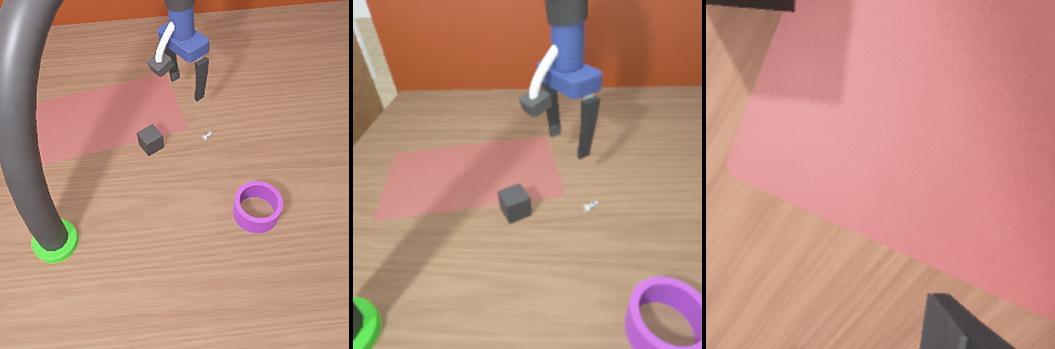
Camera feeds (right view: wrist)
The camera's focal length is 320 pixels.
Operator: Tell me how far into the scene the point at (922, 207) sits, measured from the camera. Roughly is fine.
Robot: Approx. 181 millimetres.
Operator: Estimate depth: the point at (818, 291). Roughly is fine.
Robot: Approx. 177 millimetres.
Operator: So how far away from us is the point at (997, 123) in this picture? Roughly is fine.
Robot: Approx. 182 millimetres.
